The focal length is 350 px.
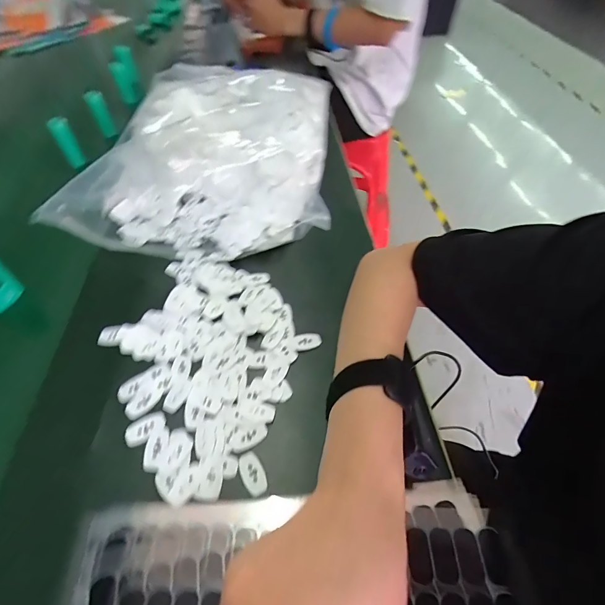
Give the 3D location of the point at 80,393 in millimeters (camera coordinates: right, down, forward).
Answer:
(-203, 83, 325)

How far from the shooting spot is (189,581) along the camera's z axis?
228 millimetres

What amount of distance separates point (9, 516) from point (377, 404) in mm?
284

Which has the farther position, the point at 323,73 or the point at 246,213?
the point at 323,73

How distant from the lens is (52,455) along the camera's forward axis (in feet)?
0.98

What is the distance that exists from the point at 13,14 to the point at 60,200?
4.496 feet

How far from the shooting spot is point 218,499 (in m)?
0.27

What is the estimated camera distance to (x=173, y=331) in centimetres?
35.3

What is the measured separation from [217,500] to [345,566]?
147 millimetres

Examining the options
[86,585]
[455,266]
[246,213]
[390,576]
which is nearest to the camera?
[390,576]

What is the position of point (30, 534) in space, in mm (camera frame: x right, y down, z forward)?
(-202, 172, 263)

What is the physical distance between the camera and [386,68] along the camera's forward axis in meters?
0.90

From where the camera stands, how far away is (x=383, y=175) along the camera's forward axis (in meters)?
1.17

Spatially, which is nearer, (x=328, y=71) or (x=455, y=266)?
(x=455, y=266)

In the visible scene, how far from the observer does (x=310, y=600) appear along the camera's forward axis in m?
0.14

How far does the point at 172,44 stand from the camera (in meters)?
1.08

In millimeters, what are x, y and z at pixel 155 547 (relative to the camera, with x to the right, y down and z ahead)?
(-99, 166, 240)

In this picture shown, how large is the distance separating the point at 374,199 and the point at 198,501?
1158mm

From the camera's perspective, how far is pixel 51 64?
955 mm

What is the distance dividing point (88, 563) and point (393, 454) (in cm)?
21.7

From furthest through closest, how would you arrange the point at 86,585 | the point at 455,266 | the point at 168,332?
the point at 168,332
the point at 455,266
the point at 86,585

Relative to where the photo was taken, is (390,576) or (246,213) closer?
(390,576)

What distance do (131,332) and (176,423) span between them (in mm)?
106
